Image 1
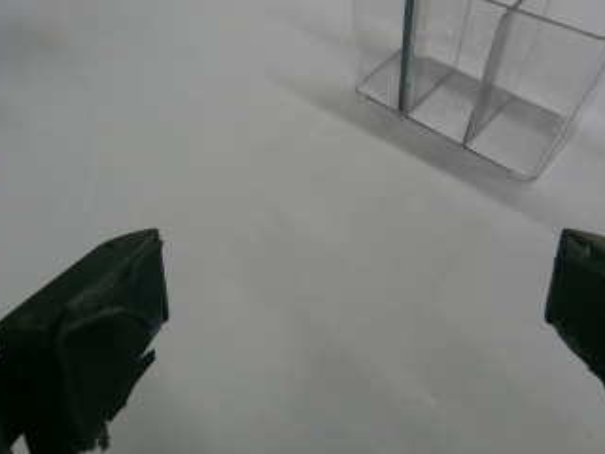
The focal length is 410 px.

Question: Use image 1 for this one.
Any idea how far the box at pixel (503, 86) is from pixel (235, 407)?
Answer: ~19.2 centimeters

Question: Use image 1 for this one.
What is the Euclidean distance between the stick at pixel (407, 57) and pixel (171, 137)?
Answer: ~15.4 centimeters

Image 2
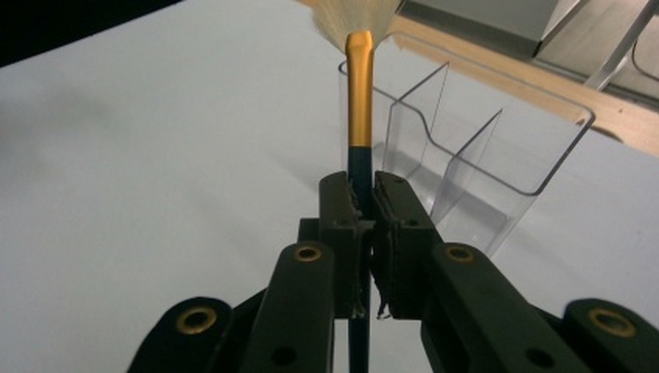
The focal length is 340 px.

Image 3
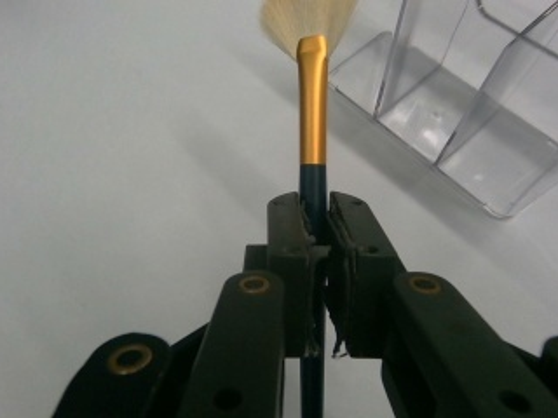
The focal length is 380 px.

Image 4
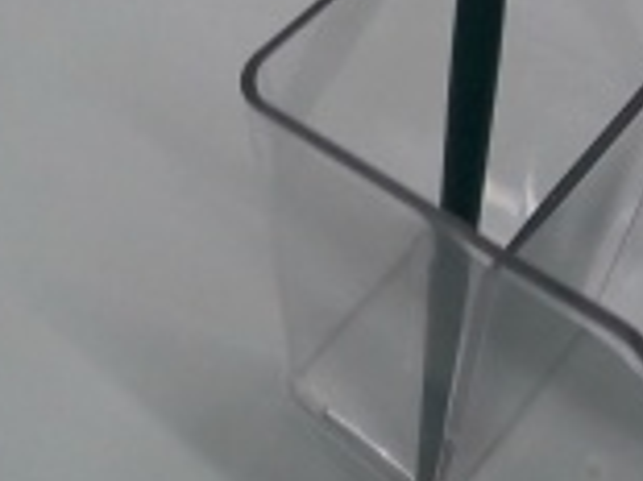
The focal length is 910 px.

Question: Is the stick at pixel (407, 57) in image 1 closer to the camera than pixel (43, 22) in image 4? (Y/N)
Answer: Y

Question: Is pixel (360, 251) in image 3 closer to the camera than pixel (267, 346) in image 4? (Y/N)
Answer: Y

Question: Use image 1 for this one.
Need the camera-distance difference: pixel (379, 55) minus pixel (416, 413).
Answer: ~6.7 centimeters

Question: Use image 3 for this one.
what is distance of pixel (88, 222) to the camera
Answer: ~19.7 centimeters

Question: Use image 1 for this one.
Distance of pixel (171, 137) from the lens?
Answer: ~26.9 centimeters

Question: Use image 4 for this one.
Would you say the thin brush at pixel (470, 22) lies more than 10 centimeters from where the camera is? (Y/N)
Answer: Y

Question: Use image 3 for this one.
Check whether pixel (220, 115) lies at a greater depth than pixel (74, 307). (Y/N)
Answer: Y

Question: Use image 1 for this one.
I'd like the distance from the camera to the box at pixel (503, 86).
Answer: ~19.3 centimeters

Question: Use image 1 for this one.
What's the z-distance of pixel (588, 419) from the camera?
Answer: ~15.8 centimeters

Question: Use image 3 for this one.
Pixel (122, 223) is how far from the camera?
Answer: ~19.5 centimeters

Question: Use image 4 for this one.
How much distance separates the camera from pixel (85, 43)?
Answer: ~27.2 centimeters

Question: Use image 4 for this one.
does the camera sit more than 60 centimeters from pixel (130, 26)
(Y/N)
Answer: N

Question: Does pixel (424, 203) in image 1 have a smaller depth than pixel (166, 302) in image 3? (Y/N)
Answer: N

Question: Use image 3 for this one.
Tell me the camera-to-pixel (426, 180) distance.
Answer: ~19.4 centimeters

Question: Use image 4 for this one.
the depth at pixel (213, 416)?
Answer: ~20.5 centimeters

